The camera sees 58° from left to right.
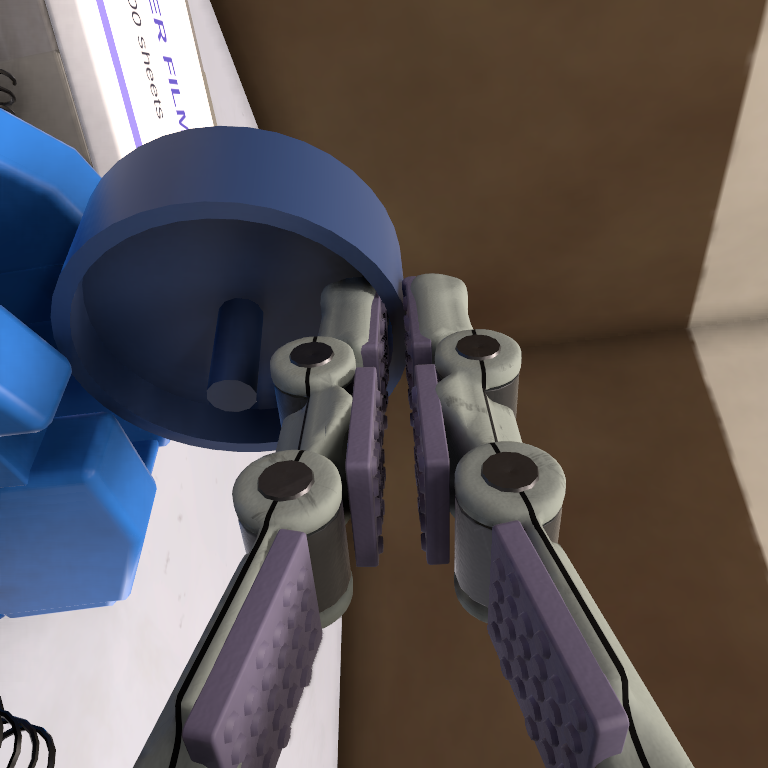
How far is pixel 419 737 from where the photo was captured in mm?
602

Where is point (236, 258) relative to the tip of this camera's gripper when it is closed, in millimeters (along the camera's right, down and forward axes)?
(-33, -22, 5)

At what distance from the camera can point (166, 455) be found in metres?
0.346

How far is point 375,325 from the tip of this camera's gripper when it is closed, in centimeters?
1.2

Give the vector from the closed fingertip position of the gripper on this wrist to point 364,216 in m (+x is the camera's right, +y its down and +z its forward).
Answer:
(-0.006, -0.030, 0.001)

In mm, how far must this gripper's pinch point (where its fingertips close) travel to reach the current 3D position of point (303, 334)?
32

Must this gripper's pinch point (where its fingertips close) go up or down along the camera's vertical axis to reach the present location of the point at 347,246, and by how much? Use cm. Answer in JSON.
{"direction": "up", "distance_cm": 2.2}

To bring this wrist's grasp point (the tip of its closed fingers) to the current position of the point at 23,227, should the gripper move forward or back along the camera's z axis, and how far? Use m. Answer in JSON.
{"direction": "forward", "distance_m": 0.020}

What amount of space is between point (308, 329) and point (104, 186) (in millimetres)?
52

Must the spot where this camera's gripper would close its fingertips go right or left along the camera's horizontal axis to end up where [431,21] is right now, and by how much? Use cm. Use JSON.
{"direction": "right", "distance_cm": 3.3}

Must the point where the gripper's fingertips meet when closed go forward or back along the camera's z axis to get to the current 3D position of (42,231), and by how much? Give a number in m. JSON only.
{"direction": "forward", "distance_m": 0.021}

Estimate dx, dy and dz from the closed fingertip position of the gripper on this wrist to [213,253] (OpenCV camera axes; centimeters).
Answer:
(-3.8, -2.3, 0.4)

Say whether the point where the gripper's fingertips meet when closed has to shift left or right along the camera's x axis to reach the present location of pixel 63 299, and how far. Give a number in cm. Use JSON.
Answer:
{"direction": "left", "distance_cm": 6.5}

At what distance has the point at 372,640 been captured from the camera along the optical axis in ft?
2.157

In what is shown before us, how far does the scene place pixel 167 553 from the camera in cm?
33.5

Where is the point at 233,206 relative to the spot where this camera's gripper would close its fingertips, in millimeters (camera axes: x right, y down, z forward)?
(-29, -27, -17)

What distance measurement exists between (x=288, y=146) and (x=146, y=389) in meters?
0.069

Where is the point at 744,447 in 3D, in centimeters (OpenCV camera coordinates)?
(36.1, 6.4, 69.9)

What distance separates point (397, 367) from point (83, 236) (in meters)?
0.069

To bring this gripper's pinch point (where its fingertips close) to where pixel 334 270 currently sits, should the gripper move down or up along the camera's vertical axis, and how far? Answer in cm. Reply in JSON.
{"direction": "up", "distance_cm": 2.0}
